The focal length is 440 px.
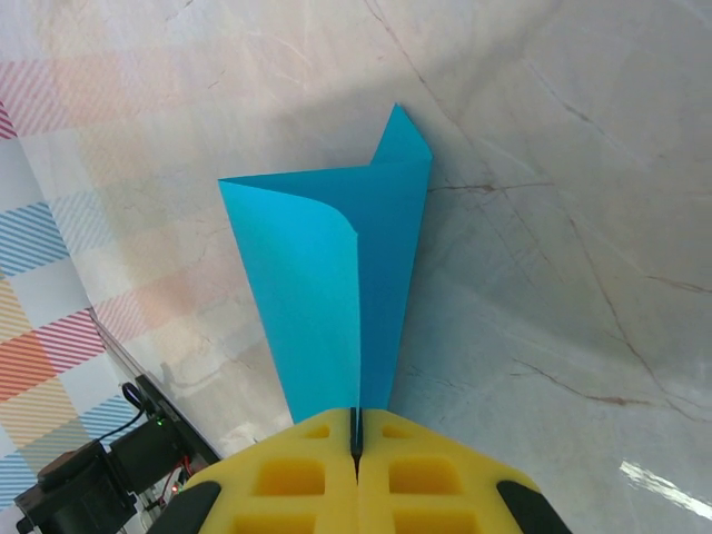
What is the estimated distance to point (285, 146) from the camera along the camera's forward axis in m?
0.144

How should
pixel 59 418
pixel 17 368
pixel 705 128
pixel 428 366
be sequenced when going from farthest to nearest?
1. pixel 59 418
2. pixel 17 368
3. pixel 428 366
4. pixel 705 128

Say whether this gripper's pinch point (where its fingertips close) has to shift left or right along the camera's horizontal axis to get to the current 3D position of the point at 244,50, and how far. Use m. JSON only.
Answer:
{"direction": "left", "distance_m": 0.036}

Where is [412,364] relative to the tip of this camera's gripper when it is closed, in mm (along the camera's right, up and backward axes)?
(18, 4, -47)

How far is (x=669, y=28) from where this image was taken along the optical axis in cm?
6.4

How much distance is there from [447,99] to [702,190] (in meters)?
0.050

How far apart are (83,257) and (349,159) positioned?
0.505 metres

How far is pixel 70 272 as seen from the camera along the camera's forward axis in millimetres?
652

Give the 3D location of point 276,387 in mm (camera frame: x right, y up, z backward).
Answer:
(-40, -64, -234)

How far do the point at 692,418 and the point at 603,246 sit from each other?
0.038 m

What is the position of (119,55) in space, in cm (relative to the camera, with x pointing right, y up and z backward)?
(-11.3, 10.4, -21.1)

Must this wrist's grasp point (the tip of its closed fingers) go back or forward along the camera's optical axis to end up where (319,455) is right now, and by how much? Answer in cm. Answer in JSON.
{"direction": "back", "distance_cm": 2.2}

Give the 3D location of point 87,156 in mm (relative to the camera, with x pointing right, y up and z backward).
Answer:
(-199, 85, -328)

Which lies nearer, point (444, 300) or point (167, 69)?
point (444, 300)

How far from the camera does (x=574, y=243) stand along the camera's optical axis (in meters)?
0.087

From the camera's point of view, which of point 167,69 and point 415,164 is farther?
point 167,69

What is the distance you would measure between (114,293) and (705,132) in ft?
1.667

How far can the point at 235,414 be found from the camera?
313mm

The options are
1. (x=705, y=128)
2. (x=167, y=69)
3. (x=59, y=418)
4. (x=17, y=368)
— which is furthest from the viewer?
(x=59, y=418)

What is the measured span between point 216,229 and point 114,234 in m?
0.204

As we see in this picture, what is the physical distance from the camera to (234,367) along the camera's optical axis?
0.891 feet

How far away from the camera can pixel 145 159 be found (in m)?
0.241

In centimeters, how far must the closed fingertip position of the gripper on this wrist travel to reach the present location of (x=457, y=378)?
4.6

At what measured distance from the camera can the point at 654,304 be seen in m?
0.080

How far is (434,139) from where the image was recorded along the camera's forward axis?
3.98 inches

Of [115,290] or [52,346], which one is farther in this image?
[52,346]

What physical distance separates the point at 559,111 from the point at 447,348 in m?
0.070
